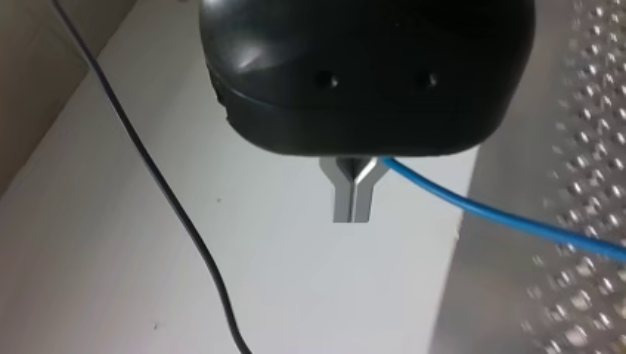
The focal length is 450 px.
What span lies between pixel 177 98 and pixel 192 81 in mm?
89

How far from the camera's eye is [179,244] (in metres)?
1.364

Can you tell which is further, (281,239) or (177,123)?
(177,123)

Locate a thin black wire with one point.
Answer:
[170,199]

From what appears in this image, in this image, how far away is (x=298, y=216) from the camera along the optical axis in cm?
119.2

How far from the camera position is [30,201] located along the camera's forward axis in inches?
72.52

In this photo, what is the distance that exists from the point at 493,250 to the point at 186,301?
43.37 inches

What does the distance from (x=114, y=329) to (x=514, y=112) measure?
1.294 metres

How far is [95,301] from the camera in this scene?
4.564 feet

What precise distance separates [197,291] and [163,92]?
3.159 feet

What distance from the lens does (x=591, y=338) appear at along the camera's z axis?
23.1 centimetres

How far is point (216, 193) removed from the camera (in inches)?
54.75

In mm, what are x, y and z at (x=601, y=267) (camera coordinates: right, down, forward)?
(155, 42, 247)

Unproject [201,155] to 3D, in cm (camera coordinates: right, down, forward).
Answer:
(-39.6, -12.0, 152.4)

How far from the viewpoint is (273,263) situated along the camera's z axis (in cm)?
115.1

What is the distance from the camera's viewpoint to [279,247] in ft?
3.835

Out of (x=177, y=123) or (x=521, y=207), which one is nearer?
(x=521, y=207)
